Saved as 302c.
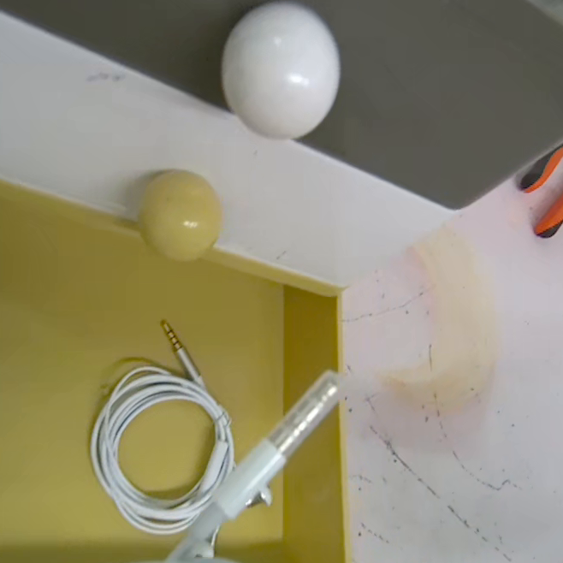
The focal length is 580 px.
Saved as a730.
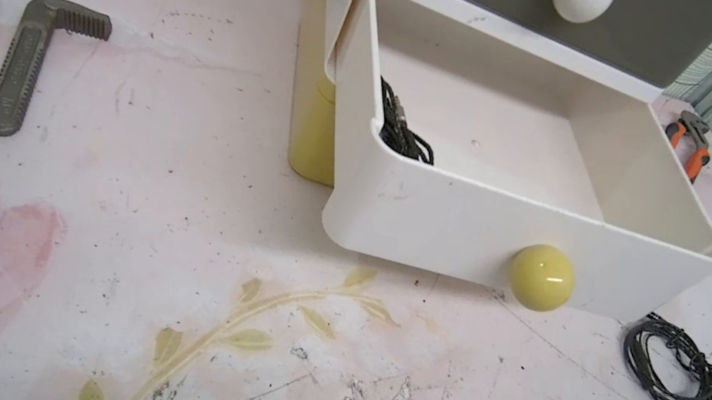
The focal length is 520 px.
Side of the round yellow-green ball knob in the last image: right.
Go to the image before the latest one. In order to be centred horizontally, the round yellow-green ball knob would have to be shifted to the right.
